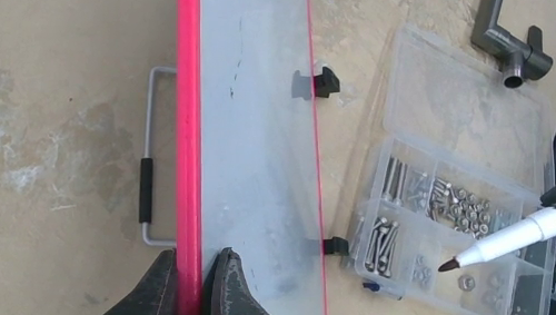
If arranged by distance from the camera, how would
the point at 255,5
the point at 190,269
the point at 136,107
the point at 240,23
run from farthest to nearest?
the point at 136,107 > the point at 255,5 > the point at 240,23 > the point at 190,269

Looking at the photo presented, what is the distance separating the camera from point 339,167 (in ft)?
1.496

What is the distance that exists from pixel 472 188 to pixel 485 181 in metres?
0.016

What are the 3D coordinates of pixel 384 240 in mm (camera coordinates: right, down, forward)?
(93, 75, 433)

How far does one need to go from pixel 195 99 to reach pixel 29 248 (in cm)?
27.6

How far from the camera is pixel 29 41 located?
1.228 feet

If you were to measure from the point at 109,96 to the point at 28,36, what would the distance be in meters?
0.081

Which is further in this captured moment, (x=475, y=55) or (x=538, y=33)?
(x=538, y=33)

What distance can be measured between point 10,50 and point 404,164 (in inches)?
14.37

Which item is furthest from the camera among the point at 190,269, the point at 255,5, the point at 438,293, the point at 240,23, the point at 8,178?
the point at 438,293

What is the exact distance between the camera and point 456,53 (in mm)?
548

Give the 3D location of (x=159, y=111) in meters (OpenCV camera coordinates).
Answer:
(-0.101, -0.039, 0.401)

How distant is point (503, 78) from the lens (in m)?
0.538

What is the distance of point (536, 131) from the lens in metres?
0.564

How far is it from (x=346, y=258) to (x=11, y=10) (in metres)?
0.353

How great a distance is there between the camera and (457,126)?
522mm

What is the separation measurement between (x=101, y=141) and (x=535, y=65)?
461 millimetres

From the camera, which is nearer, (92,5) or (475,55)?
(92,5)

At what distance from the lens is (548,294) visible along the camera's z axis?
0.462m

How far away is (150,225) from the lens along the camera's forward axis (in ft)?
1.225

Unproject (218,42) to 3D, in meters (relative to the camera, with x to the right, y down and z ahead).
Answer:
(-0.019, -0.036, 0.152)

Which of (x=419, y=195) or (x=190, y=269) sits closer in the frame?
(x=190, y=269)

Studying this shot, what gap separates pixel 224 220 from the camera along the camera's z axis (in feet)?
0.480
